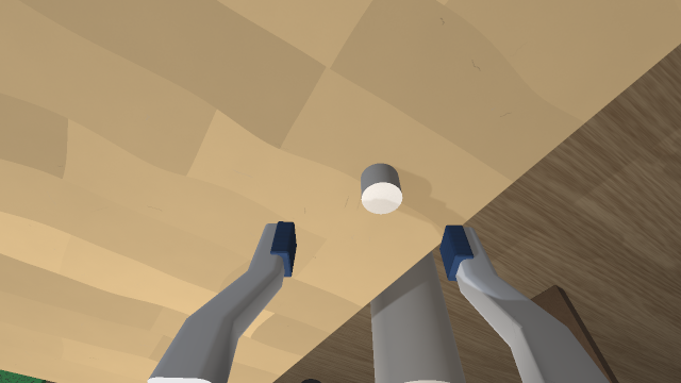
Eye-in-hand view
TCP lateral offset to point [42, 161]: Left: 18 cm
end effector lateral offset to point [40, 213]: Left: 20 cm
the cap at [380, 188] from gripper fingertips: 4 cm
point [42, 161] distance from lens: 19 cm
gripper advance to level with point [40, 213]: 5 cm
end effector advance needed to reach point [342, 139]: 6 cm
